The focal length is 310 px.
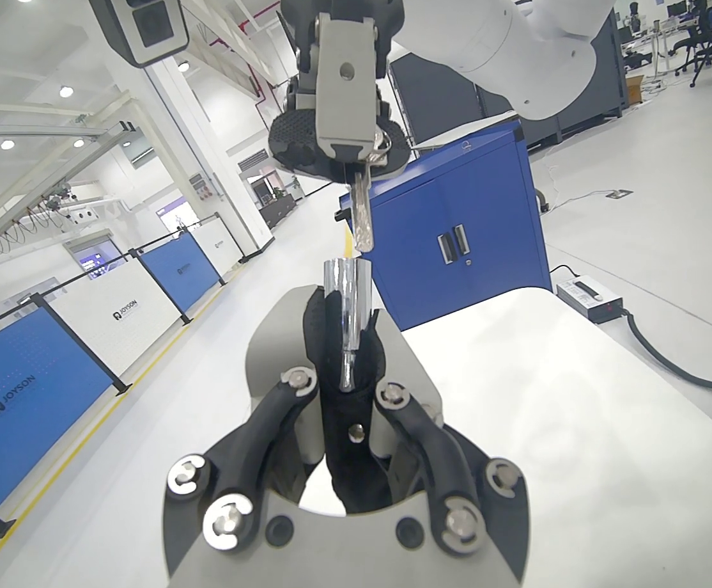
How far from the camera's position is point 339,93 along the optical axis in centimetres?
11.0

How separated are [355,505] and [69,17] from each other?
6031 millimetres

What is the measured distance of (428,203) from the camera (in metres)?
1.039

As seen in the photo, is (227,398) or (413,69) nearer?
(227,398)

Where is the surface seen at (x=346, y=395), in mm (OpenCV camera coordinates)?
(-3, 35, 105)

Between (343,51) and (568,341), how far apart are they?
0.458 m

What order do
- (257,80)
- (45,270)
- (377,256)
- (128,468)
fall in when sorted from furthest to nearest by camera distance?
1. (257,80)
2. (45,270)
3. (128,468)
4. (377,256)

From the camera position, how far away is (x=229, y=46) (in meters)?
6.357

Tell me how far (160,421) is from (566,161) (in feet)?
13.800

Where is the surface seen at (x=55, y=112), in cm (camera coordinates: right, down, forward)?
(-447.4, -272.3, 423.5)

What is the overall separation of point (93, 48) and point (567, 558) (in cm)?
665.9

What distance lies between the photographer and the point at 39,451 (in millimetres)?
2096

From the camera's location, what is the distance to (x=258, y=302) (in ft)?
11.250

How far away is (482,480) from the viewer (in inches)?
2.72

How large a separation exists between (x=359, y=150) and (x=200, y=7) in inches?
283.93

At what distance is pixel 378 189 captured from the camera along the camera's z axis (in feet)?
3.719

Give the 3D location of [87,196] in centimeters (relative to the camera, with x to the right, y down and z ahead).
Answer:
(-500.9, -183.6, 546.5)

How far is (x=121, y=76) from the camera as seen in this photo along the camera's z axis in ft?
14.226

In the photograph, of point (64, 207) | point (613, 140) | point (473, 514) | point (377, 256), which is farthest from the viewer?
point (64, 207)

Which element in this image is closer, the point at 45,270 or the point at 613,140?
the point at 613,140

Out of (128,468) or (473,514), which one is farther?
(128,468)

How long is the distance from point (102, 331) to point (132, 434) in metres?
1.444

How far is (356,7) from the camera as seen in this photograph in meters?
0.113
